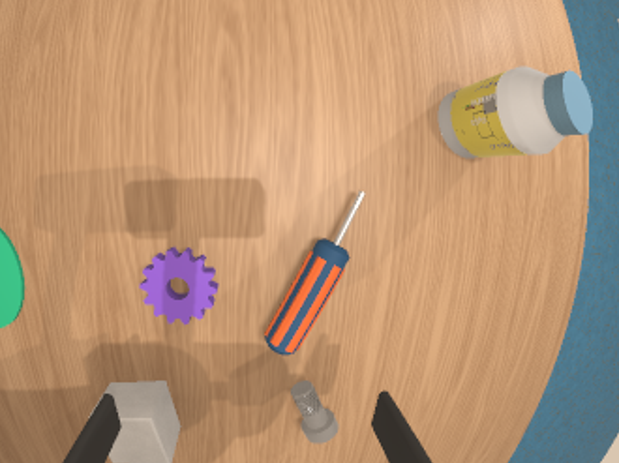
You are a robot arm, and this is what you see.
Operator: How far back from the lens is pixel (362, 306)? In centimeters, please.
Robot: 20.4 centimeters
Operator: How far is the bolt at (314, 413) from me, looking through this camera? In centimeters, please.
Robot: 18.8 centimeters
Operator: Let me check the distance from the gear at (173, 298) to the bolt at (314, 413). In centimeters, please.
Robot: 11.8 centimeters
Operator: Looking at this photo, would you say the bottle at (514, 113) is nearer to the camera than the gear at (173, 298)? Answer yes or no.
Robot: yes
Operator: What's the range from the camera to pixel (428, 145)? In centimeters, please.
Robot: 19.9 centimeters
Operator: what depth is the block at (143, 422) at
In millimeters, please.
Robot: 142 millimeters
